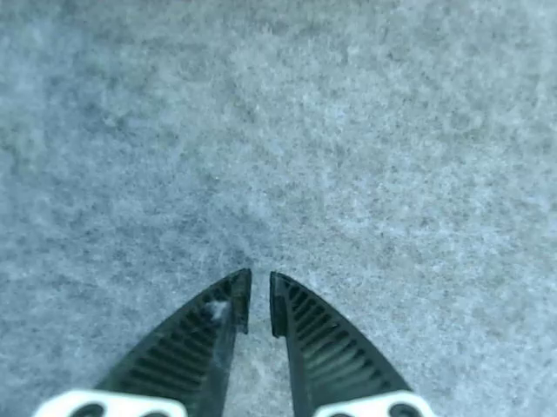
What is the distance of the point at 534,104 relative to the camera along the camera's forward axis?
0.151 meters

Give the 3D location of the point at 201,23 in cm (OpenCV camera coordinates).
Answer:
(-3.2, -6.7, 14.2)

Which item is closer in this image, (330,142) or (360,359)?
(360,359)

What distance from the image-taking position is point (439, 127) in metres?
0.146

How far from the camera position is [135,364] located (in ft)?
0.277

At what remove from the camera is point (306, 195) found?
13.8 cm

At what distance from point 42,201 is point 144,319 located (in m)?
0.051

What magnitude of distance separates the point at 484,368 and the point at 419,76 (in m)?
0.108

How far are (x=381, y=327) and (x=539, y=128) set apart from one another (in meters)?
0.097

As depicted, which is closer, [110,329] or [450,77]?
[110,329]

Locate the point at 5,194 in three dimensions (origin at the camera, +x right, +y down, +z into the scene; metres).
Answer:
(-0.093, -0.005, 0.129)

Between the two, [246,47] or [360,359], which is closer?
[360,359]

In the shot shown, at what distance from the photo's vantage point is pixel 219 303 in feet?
0.344

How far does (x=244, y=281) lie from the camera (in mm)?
114

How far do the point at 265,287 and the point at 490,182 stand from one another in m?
0.091

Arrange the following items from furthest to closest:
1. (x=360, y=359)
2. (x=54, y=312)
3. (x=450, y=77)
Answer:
(x=450, y=77) → (x=54, y=312) → (x=360, y=359)

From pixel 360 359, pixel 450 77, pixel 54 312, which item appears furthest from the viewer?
pixel 450 77

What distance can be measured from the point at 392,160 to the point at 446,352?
0.070m

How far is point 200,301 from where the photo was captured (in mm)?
105

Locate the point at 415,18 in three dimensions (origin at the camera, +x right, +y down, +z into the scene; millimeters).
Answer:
(48, -73, 150)

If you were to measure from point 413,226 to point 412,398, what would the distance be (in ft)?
0.243

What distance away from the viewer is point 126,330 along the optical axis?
5.00 inches

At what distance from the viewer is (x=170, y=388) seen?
80 millimetres
